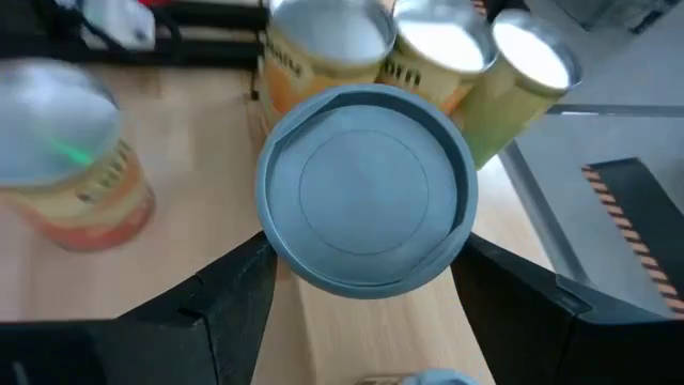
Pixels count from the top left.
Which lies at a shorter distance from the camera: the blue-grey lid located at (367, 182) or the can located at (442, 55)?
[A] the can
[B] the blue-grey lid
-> B
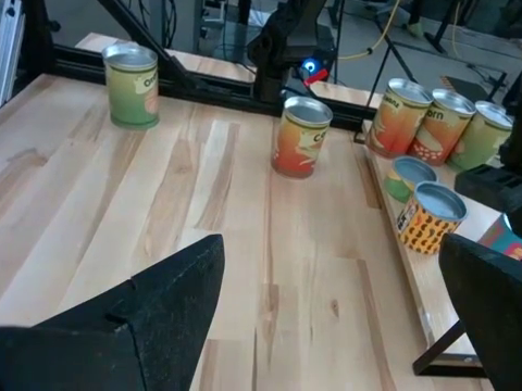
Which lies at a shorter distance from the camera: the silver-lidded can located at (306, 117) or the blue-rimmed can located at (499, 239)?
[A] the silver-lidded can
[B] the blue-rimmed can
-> B
